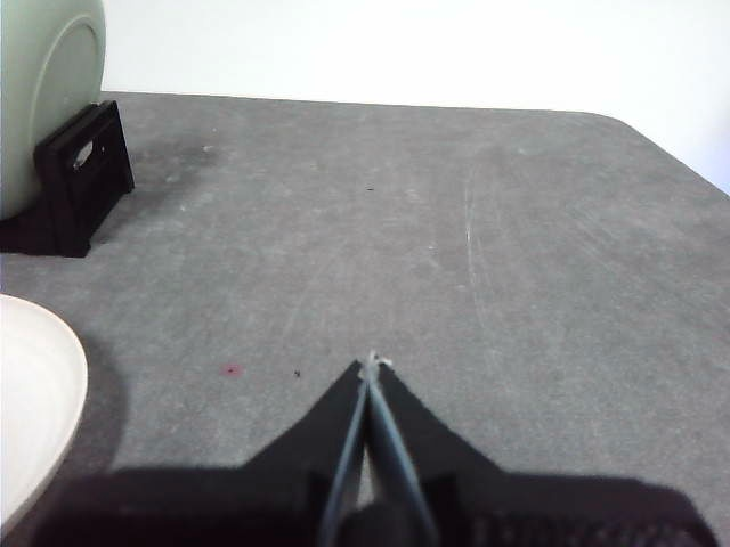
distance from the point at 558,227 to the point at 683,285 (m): 0.108
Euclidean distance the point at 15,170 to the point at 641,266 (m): 0.447
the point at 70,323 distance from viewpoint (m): 0.312
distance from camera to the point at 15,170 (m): 0.326
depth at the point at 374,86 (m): 0.714
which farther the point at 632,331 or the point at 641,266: point at 641,266
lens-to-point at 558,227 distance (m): 0.452
